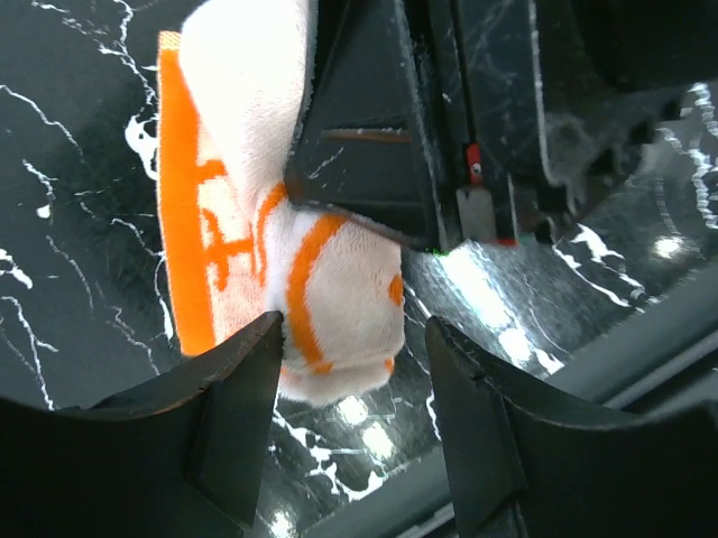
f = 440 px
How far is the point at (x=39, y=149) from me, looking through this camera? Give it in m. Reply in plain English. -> From the lens, the point at (x=39, y=149) is about 0.190 m away.
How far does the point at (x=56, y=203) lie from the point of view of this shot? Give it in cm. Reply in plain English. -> Along the camera's viewing axis, the point at (x=56, y=203) is 19.3 cm out.
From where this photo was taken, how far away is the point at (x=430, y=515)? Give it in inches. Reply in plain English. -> The point at (x=430, y=515) lies at roughly 8.7 in from the camera.
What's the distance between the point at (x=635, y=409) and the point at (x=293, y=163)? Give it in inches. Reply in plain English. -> The point at (x=635, y=409) and the point at (x=293, y=163) are 7.6 in apart.
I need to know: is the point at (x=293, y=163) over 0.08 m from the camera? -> Yes
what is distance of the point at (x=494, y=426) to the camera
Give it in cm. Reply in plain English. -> The estimated depth of the point at (x=494, y=426) from the camera is 7.8 cm.
